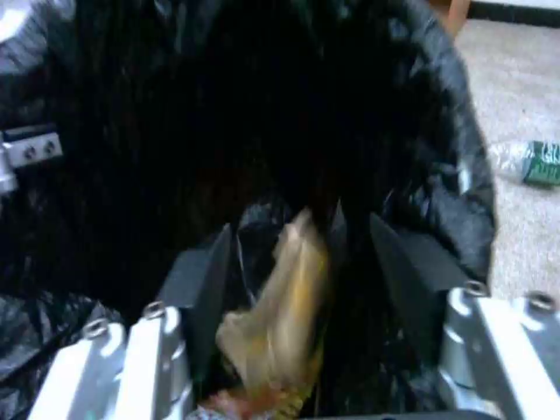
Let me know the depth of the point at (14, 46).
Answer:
16.2cm
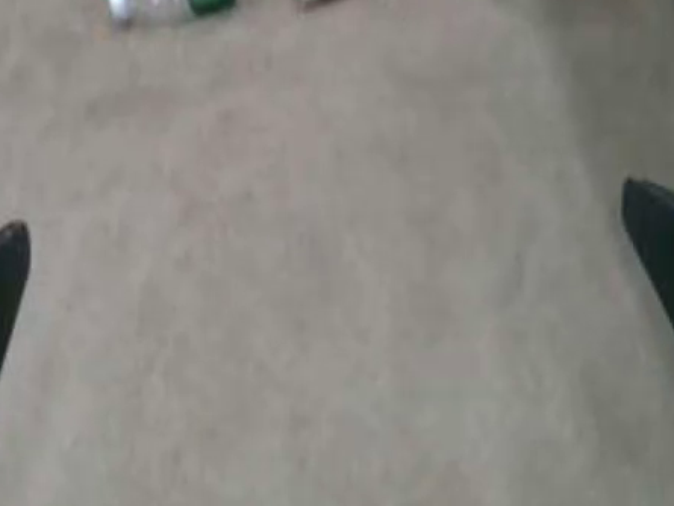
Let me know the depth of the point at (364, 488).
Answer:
50.4cm
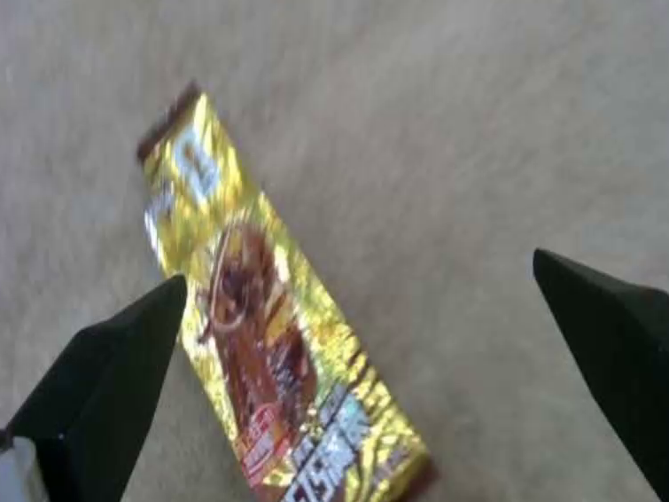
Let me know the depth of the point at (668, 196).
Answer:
24.4cm
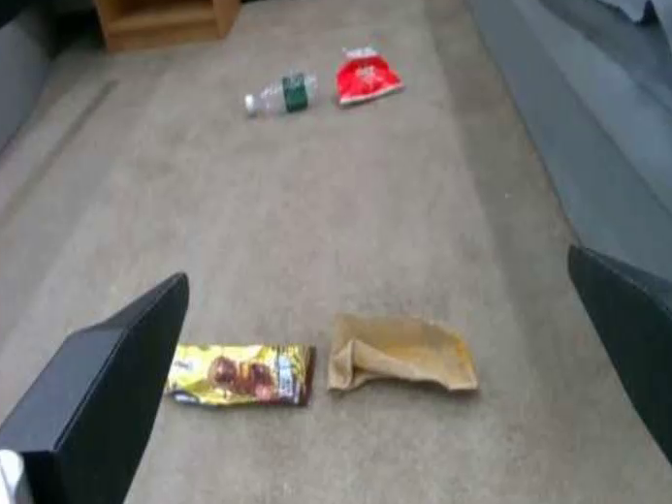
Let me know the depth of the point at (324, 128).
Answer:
106.9cm
